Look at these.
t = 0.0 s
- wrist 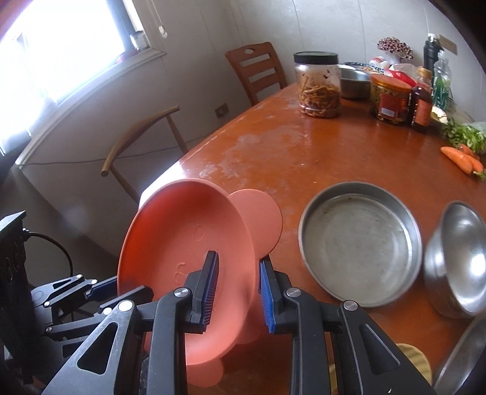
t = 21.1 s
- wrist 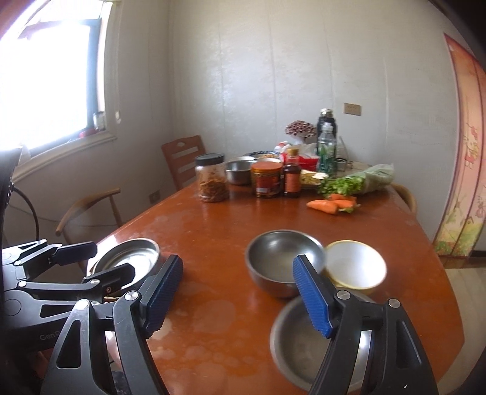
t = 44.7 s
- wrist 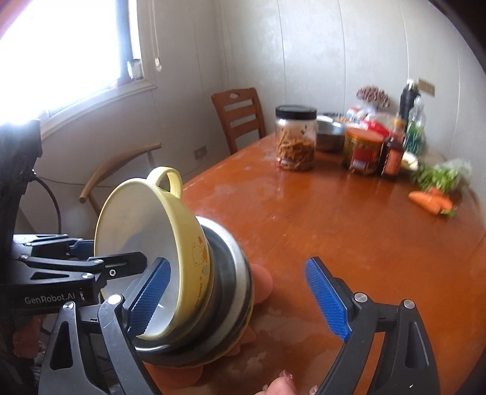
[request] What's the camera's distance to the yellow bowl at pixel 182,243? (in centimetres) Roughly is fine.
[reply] 9
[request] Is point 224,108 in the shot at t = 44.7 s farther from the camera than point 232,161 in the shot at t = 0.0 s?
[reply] Yes.
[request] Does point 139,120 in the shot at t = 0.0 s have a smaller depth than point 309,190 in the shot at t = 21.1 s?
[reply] No.
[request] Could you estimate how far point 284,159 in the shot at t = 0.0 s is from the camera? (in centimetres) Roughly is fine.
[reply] 27
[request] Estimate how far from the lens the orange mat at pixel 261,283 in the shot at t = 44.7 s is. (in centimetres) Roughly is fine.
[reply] 18
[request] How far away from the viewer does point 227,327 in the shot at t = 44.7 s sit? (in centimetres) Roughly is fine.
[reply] 10
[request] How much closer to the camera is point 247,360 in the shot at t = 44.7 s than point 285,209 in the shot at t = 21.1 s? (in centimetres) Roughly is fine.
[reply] 37
